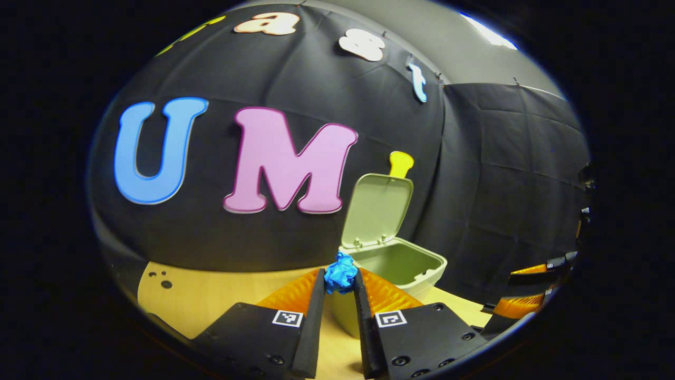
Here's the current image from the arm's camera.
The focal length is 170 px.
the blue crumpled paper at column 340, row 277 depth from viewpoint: 118 millimetres
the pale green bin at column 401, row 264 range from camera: 431 millimetres
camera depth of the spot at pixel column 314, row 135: 442 millimetres
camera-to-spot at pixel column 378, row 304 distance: 75 millimetres
